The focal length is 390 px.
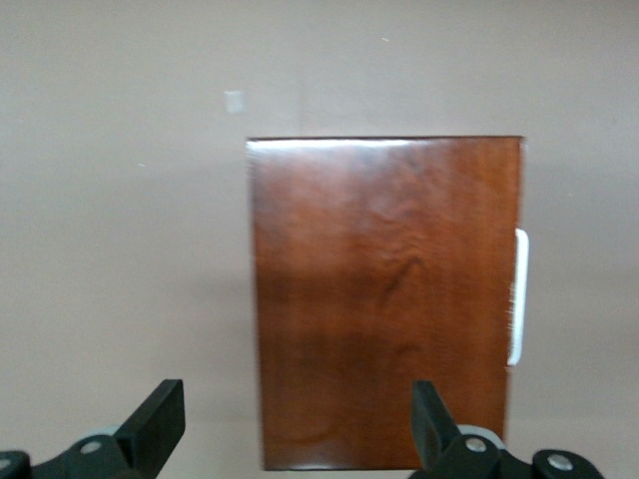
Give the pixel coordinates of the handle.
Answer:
(516,296)

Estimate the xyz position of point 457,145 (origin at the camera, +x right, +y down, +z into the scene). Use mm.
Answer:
(125, -91, 357)

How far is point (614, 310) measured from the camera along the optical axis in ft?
1.95

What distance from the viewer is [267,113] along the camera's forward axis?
55.3 cm

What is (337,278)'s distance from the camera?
0.37 metres

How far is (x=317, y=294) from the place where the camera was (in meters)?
0.38

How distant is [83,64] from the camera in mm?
543

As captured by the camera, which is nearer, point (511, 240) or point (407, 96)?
point (511, 240)

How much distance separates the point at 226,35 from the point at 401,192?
365 mm

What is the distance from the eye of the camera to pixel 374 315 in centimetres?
38.0

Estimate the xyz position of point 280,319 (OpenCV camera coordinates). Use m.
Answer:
(-0.042, 0.075, 0.380)

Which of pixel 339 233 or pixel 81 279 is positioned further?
pixel 81 279

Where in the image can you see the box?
[384, 299]

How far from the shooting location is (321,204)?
36.4cm

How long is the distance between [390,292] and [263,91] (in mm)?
350

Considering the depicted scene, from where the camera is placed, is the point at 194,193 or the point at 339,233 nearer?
the point at 339,233

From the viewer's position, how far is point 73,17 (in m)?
0.53

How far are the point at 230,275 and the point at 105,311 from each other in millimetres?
205

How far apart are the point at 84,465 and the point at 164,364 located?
56.1cm
